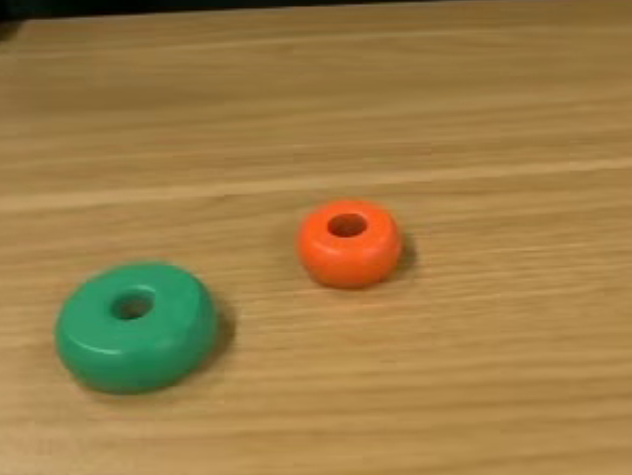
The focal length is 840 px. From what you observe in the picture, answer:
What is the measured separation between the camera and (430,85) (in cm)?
49.7

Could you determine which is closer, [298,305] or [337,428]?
[337,428]

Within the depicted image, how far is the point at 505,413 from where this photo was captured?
291 mm

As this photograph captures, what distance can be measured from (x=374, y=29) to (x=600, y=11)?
16.2cm

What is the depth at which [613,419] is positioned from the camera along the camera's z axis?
0.28 m

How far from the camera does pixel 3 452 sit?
0.973ft

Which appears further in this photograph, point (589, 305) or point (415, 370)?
point (589, 305)

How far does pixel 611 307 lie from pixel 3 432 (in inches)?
9.19

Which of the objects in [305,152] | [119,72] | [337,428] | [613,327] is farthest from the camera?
[119,72]

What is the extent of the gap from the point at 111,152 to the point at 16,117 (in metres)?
0.07

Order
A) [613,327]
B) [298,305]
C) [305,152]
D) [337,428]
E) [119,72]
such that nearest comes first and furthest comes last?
[337,428] < [613,327] < [298,305] < [305,152] < [119,72]

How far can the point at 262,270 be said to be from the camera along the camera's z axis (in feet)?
1.20

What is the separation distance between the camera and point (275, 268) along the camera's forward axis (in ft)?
1.20

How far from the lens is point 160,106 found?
494 millimetres

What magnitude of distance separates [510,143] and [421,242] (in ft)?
0.33

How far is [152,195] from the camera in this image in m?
0.42

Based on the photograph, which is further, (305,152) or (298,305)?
(305,152)

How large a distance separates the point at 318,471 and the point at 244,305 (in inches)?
3.57

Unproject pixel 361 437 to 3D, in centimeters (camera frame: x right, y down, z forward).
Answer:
(1.6, 6.9, 28.8)

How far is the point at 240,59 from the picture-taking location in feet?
1.77

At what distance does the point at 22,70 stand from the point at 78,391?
0.29 m

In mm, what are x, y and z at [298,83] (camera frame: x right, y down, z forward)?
(-9, -92, 509)

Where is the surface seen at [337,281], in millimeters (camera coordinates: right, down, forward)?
(10, 18, 347)
